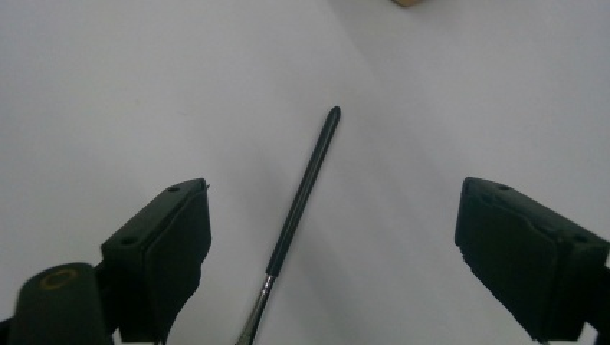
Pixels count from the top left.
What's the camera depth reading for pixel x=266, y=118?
It's roughly 185 millimeters from the lens.
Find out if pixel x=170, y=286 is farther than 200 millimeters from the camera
nope
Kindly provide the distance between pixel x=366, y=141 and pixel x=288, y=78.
Somewhere around 61 millimeters.
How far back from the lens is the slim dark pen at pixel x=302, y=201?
180 millimeters.
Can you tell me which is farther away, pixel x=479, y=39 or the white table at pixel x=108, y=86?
That would be pixel x=479, y=39.
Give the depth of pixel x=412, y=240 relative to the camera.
The depth is 188 millimeters.
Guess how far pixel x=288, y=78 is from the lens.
Roughly 189 millimeters.
